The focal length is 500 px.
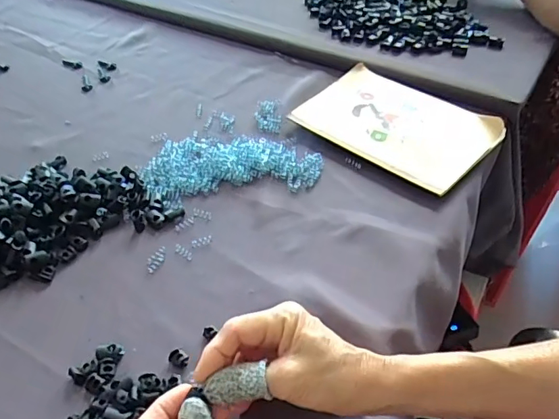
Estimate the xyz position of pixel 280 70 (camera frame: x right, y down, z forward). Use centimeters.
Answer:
(0.2, -19.9, 71.9)

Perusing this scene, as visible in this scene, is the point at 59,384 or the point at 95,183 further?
the point at 95,183

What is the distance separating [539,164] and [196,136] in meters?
0.57

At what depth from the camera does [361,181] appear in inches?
21.21

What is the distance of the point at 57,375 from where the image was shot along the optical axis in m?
0.40

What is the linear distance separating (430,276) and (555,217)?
0.95 metres

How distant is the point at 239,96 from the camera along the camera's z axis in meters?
0.67

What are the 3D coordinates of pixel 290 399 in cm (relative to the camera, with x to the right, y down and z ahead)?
(0.7, 11.9, 31.5)

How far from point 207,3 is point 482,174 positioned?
1.759 feet

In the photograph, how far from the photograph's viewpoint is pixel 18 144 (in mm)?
623

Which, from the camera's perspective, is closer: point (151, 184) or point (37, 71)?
point (151, 184)

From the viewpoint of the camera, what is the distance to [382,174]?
0.54m

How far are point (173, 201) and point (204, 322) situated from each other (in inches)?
6.08

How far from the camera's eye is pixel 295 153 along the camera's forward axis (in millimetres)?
566

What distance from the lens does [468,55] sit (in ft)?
2.21

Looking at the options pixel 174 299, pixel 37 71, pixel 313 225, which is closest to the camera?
pixel 174 299

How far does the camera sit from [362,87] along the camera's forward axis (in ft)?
2.10

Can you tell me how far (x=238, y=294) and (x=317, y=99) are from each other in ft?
0.95

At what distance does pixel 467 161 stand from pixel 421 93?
12.2cm

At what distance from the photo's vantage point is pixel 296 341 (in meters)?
0.32

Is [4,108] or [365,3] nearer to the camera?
[4,108]

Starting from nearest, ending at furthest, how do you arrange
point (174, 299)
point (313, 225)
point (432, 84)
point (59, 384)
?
point (59, 384)
point (174, 299)
point (313, 225)
point (432, 84)

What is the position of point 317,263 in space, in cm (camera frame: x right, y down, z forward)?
(3.5, 4.9, 46.0)
